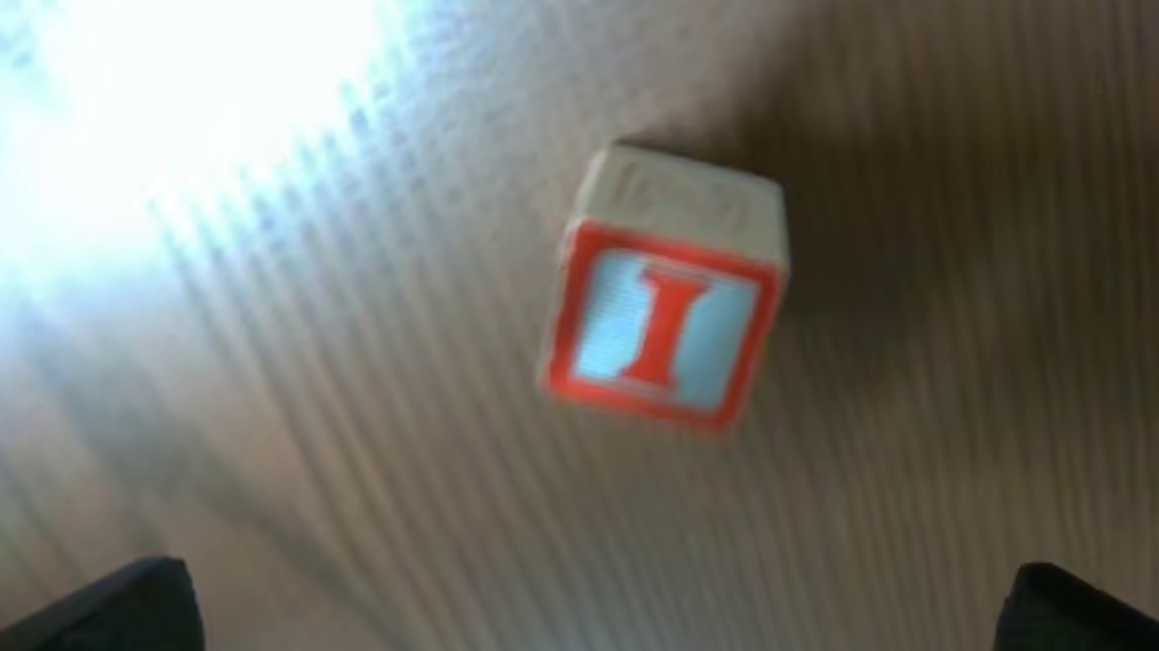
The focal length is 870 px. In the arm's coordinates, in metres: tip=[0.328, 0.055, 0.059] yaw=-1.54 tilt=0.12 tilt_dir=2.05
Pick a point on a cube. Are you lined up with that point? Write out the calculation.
Cube: pixel (674, 270)
Spot straight below the gripper: (613, 397)
Error right in the picture: about 0.008 m
Error up in the picture: about 0.022 m
Picture right, in the arm's axes = (cos(yaw), sin(yaw)) = (cos(-1.54), sin(-1.54)) = (0.031, -1.000)
Picture up, in the arm's axes = (-sin(yaw), cos(yaw)) = (1.000, 0.031)
Move = error right * picture right + error up * picture up = 0.008 * (0.031, -1.000) + 0.022 * (1.000, 0.031) = (0.022, -0.007) m
Target = tip + move = (0.328, 0.055) + (0.022, -0.007) = (0.350, 0.048) m
Length of the move = sqrt(0.022^2 + (-0.007)^2) = 0.023 m
Lined up (within 0.02 m)? 0.023 >= 0.02, so no
